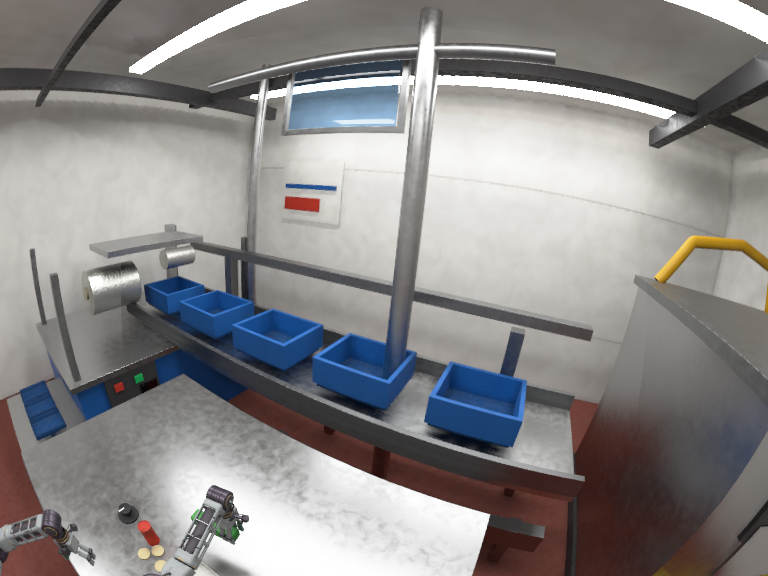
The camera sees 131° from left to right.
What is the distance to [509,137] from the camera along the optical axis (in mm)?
3493

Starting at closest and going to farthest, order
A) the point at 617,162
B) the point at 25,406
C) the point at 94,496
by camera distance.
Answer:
1. the point at 94,496
2. the point at 25,406
3. the point at 617,162

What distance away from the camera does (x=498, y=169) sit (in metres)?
3.644

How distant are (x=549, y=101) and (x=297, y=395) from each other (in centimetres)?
393.7

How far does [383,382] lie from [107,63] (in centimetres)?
408.8

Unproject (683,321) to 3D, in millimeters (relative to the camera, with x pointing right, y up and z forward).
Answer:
(1578, -176, 1263)

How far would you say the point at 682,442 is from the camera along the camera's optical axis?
1.000m

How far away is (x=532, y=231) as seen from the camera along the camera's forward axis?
3.643 m

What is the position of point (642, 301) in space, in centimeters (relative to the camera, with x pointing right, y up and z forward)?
(194.5, -10.2, 200.1)

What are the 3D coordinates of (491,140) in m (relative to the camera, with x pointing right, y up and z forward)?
(1.280, 1.757, 3.591)

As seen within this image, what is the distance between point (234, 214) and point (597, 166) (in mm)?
5420

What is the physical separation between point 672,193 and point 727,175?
0.932 m

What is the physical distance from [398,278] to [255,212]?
5.984ft

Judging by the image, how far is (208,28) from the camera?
5.473 feet

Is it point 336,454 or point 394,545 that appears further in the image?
point 336,454

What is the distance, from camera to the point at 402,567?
1033 mm

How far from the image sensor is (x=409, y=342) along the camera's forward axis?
4.650 meters

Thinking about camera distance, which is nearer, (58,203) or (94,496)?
(94,496)

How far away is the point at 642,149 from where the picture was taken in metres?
2.829

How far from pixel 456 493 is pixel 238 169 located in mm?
5493

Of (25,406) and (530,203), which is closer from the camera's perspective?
(25,406)

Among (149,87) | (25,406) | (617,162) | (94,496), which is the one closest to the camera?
(94,496)

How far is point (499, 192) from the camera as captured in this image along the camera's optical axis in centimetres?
370.5
